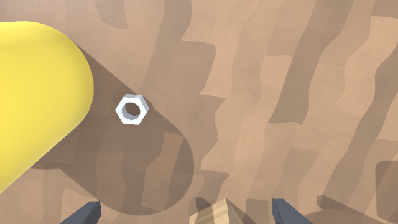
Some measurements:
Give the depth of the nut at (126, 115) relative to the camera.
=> 8.9 inches
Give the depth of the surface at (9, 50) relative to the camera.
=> 5.8 inches
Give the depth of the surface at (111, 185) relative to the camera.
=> 9.8 inches
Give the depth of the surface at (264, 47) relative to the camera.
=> 8.5 inches
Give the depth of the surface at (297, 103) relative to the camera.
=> 8.9 inches
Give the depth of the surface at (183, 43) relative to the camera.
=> 8.5 inches
